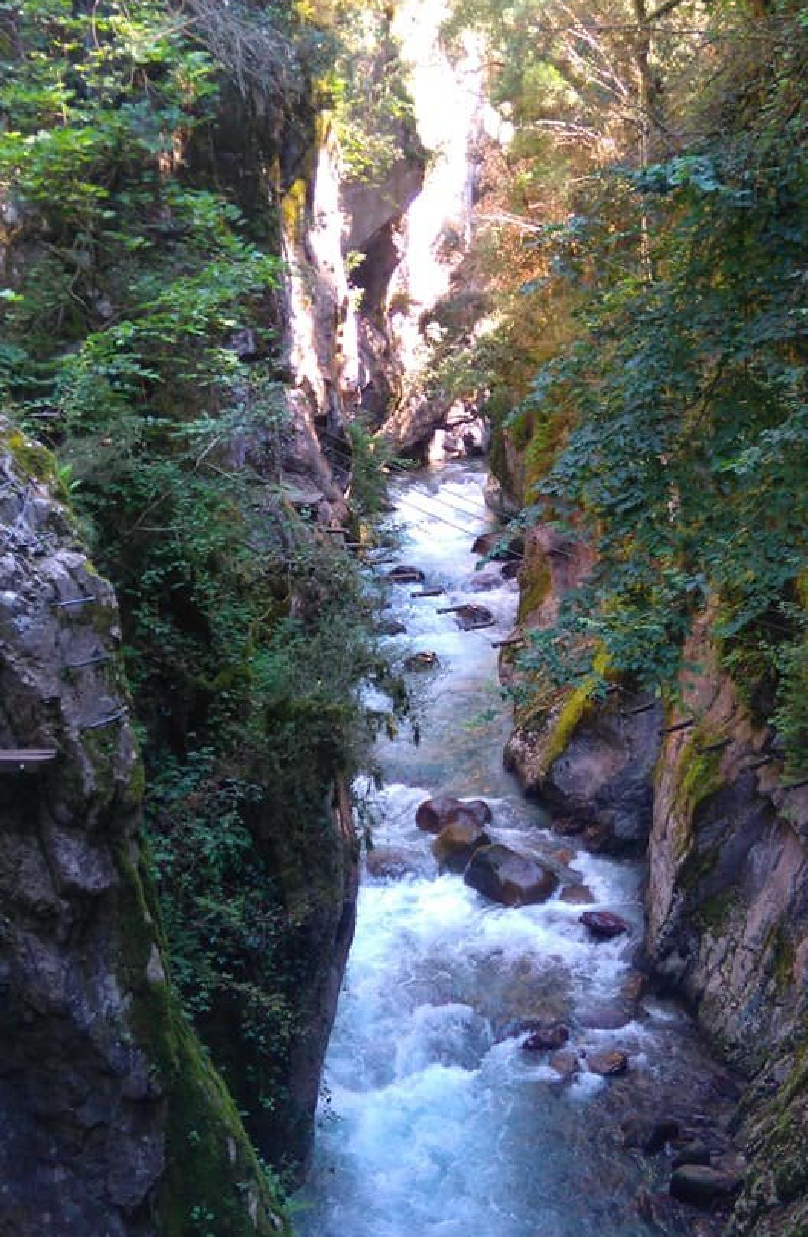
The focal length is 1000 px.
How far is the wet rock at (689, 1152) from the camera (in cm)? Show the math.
Opposite edges: (672, 1161), (710, 1157)
True size ≈ 30.8 cm
Apparent size = √((710 - 672)² + (1161 - 1157)²) = 38 px
Depth = focal length × true size / apparent size = 1000 × 30.8 / 38 = 810.5 cm
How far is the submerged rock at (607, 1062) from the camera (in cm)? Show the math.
Opposite edges: (585, 1061), (628, 1061)
True size ≈ 39.5 cm
Apparent size = 628 - 585 = 43 px
Depth = focal length × true size / apparent size = 1000 × 39.5 / 43 = 918.6 cm
